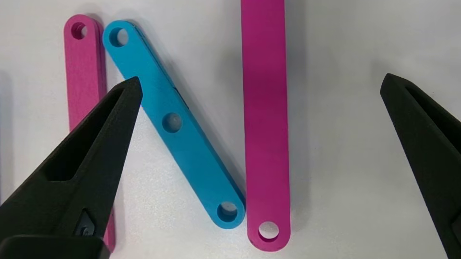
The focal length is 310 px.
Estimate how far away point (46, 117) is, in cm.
16.8
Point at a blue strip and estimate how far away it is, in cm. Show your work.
Location: (135, 61)
Endpoints: (112, 22), (238, 225)
Apparent span = sqrt((238 - 112)^2 + (225 - 22)^2) = 239 px
Actual span: about 11.6 cm
Distance from the camera = focal length * actual span / apparent span = 310 * 11.6 / 239 = 15.0 cm
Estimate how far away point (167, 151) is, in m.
0.16
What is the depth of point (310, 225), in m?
0.15
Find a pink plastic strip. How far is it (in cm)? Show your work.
Location: (264, 29)
Endpoints: (243, 108), (286, 107)
Apparent span = sqrt((286 - 243)^2 + (108 - 107)^2) = 43 px
Actual span: about 1.9 cm
Distance from the camera = focal length * actual span / apparent span = 310 * 1.9 / 43 = 13.7 cm
